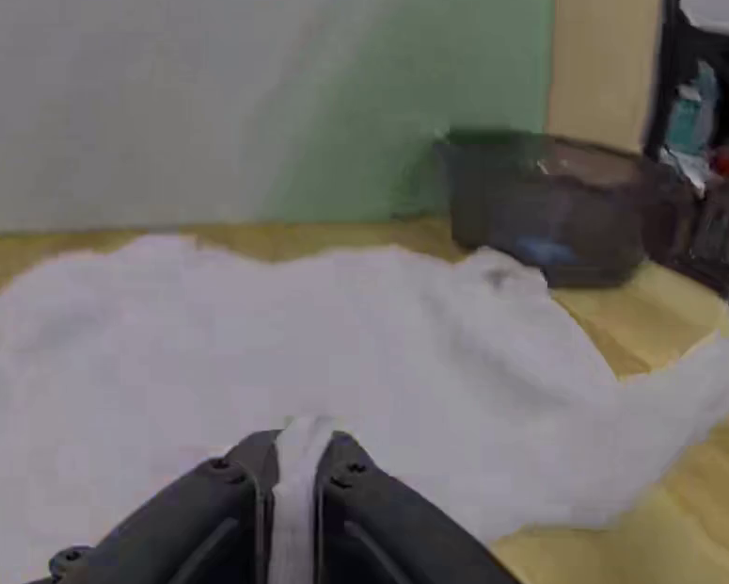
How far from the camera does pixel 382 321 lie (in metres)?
0.510

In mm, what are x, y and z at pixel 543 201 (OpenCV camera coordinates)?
(210, -100, 599)

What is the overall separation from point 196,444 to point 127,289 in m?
0.219

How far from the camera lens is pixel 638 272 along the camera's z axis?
721mm

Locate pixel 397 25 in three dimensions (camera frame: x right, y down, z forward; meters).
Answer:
(0.057, -0.397, 0.737)

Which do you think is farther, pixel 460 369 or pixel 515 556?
pixel 460 369

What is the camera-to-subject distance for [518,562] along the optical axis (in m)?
0.280

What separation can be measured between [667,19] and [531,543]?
4.903 ft

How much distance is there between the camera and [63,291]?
441mm

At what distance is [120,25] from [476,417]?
61.7cm

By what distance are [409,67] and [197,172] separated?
0.362 m

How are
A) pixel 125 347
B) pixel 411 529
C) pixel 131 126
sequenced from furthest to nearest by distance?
pixel 131 126
pixel 125 347
pixel 411 529

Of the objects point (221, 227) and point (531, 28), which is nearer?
point (221, 227)

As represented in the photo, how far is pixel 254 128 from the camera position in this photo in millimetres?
710

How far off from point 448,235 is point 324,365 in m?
0.412

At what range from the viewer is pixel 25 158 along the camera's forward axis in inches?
23.32

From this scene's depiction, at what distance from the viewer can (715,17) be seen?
4.773m

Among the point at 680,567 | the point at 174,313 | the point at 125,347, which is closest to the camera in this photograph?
the point at 680,567

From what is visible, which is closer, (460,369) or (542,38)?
(460,369)

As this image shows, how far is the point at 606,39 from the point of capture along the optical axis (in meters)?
0.958

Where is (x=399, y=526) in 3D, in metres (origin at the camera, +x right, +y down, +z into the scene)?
(0.006, 0.035, 0.076)

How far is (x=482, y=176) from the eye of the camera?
64.1cm

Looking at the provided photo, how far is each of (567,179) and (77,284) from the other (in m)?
0.528
